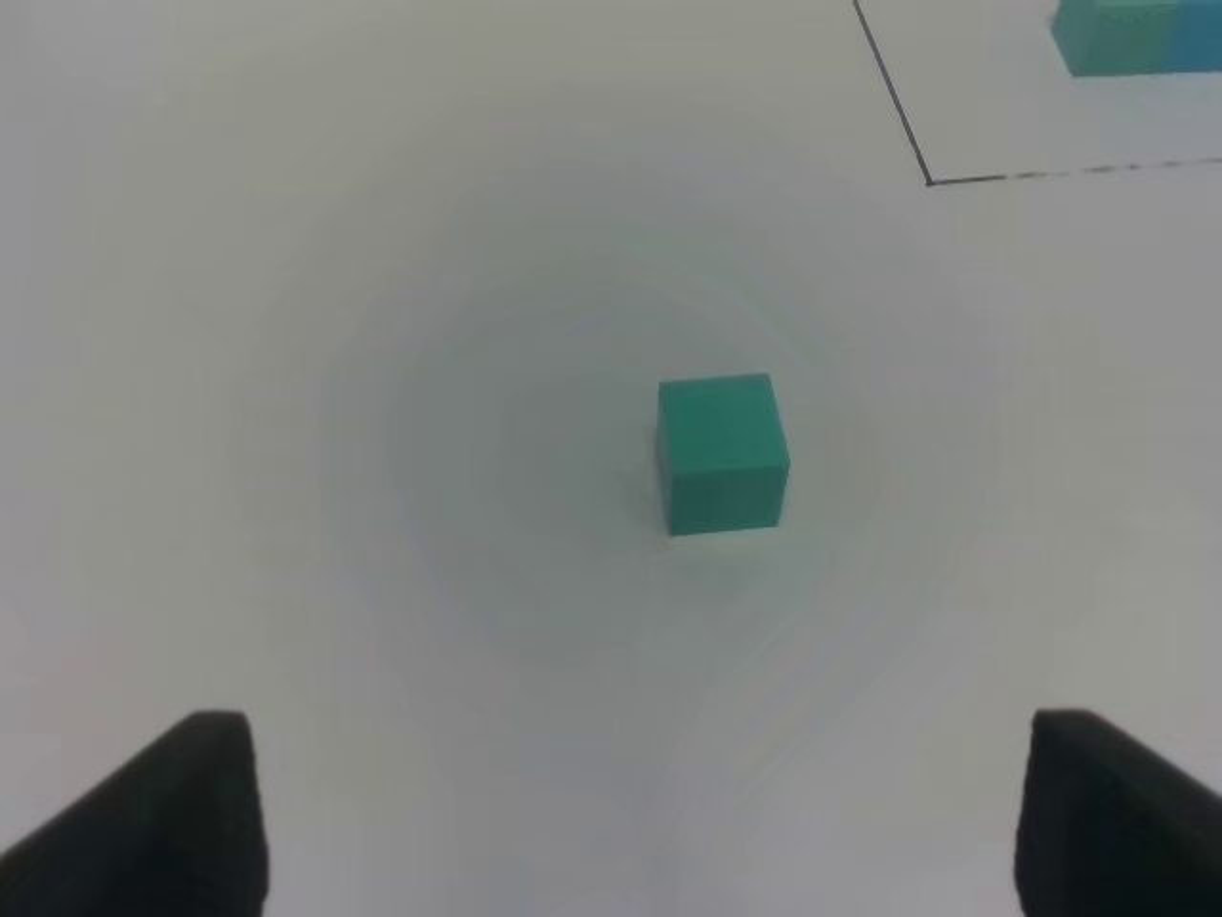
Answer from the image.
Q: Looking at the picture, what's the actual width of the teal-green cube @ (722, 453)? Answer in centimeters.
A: About 4.5 centimeters.
